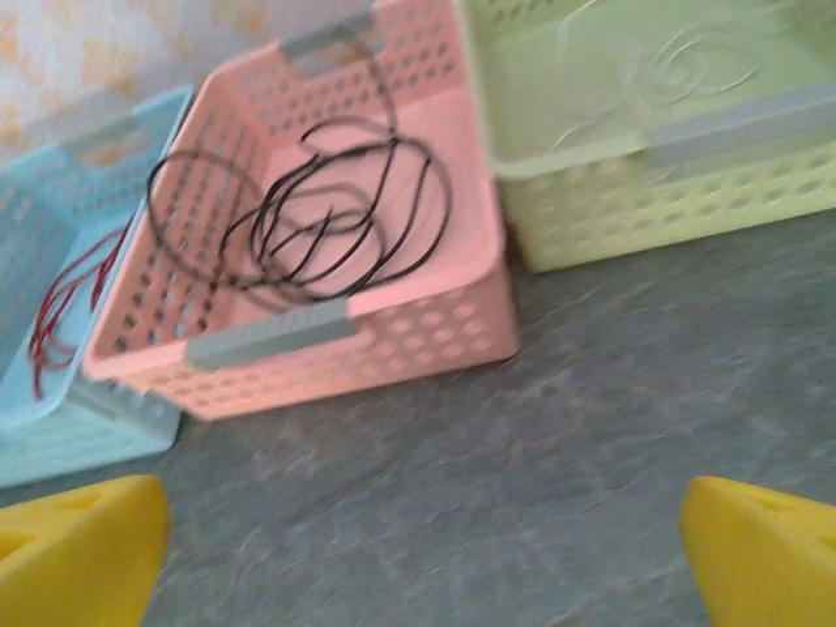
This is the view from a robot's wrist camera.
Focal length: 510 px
How far ahead, along the approach direction, is the pink basket at <192, 342> from the gripper fingers (centimeters)? 12.6
How far ahead, along the approach direction, is the green basket at <610, 163> from the gripper fingers (centimeters)? 15.0
In the left-right direction, how far is the green basket at <610, 163> from the fingers (centimeters)? Count right as positive. +7.8
Report the green basket at <610, 163>'s offset above or below the gripper's aim line in the gripper's own frame. Measure in centimeters. Use signs: + is down. -3.4
is the pink basket at <192, 342> more right than the gripper fingers
True or false? False.
